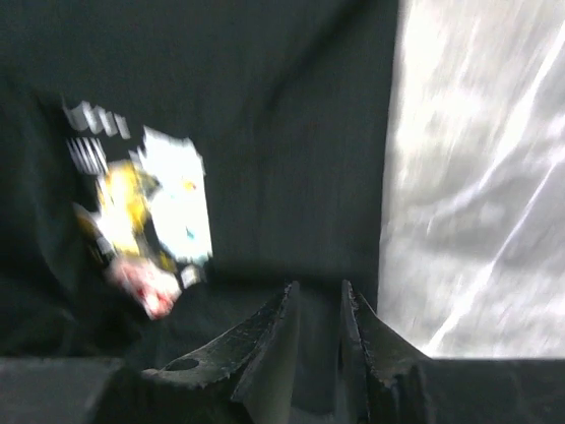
- the black cloth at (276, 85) offset from the fingertips along pointing direction: 0.064 m
- the black cloth lateral side relative to the gripper: Left
